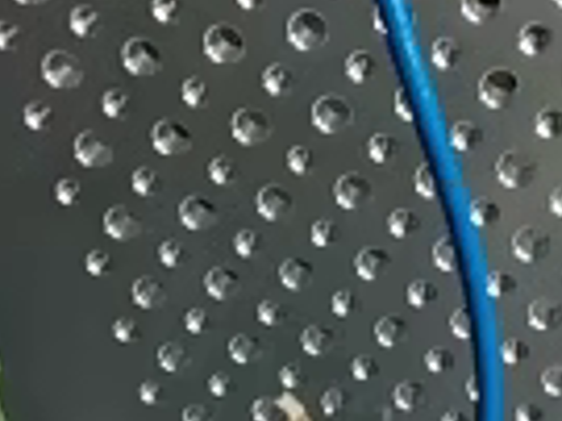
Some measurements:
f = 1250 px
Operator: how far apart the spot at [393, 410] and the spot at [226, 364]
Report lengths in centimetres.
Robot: 4.6
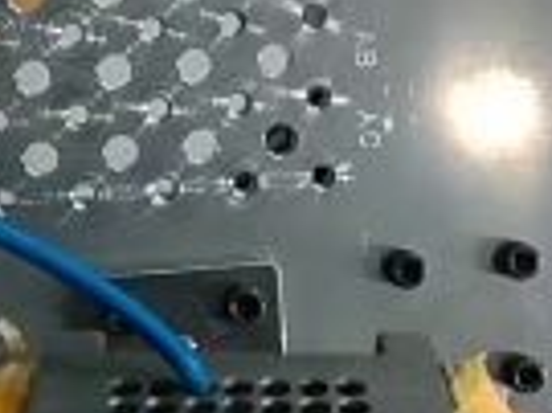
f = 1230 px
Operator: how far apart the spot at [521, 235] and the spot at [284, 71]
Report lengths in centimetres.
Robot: 7.4
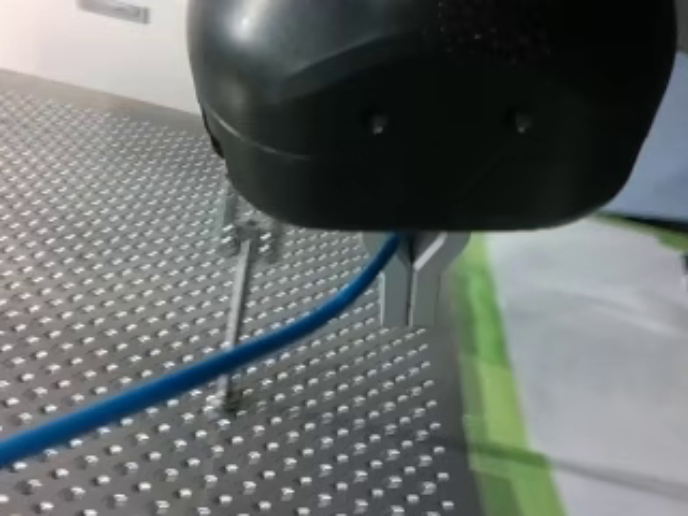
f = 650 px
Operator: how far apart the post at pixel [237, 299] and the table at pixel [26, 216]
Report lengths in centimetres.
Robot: 25.2
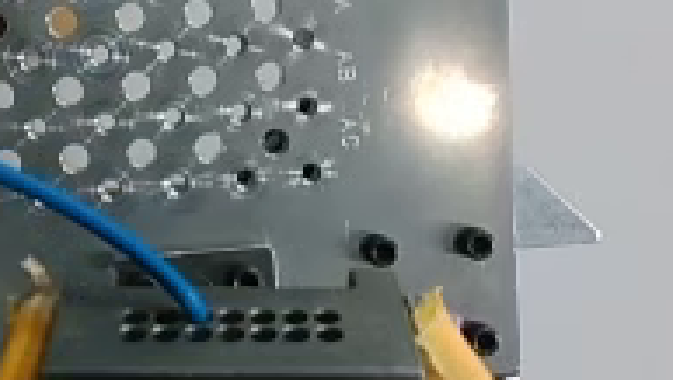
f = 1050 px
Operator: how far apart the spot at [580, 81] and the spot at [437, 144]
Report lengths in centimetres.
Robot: 5.6
